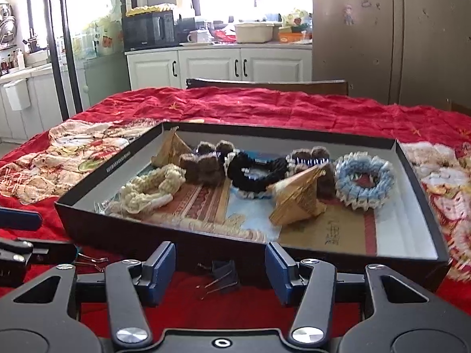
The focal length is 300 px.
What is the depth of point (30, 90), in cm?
235.6
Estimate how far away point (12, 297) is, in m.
0.060
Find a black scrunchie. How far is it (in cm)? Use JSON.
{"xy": [277, 168], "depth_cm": 29.7}
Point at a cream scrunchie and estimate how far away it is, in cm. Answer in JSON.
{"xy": [166, 180], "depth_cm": 28.9}
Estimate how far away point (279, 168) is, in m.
0.295
